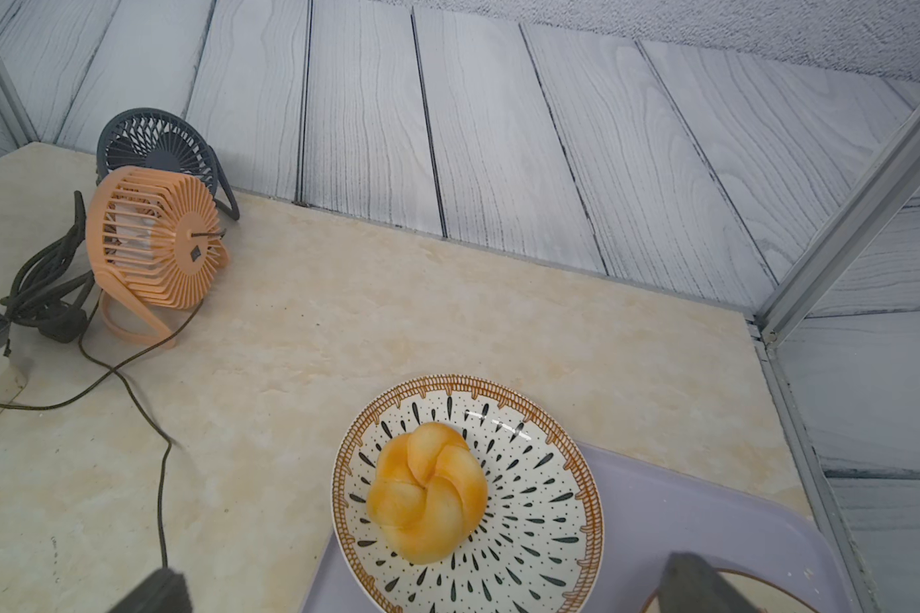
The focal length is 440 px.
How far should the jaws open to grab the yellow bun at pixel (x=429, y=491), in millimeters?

Close to 83 mm.

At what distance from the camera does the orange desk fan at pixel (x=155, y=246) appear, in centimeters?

The camera is 40.3 cm from the orange desk fan at pixel (x=155, y=246).

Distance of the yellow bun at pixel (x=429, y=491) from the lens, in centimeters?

I'd say 31.9 cm.

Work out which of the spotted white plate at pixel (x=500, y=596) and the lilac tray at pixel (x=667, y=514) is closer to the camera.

The spotted white plate is closer to the camera.

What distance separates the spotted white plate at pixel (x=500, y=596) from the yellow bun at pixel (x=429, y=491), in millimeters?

Just about 79 mm.

